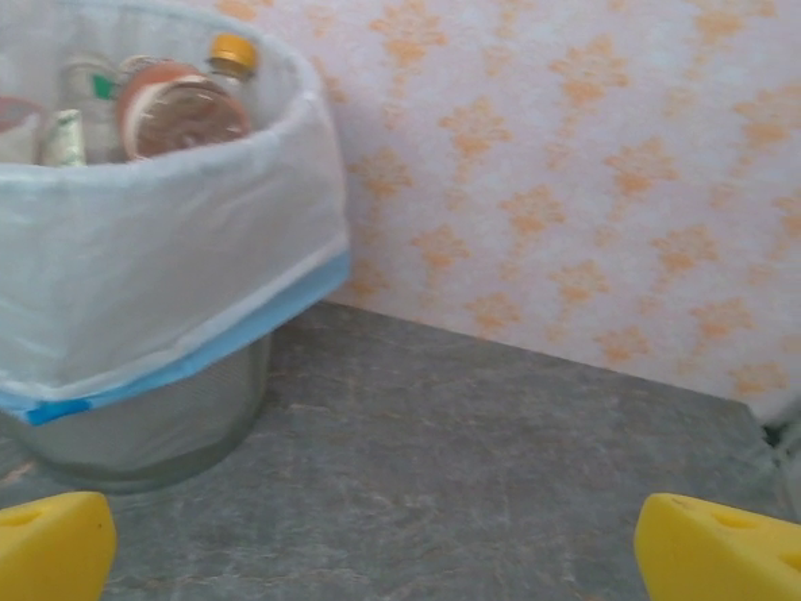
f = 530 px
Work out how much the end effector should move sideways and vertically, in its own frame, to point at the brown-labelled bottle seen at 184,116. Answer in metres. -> Left: 0.087 m / up: 0.051 m
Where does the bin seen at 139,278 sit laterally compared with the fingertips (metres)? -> Left: 0.108 m
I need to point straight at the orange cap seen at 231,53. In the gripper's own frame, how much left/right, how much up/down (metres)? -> Left: 0.096 m / up: 0.079 m
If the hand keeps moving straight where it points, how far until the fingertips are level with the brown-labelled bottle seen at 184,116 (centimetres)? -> Roughly 18.8 cm
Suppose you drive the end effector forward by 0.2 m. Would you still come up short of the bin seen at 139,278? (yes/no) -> No
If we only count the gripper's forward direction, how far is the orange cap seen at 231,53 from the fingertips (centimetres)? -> Roughly 32.6 cm
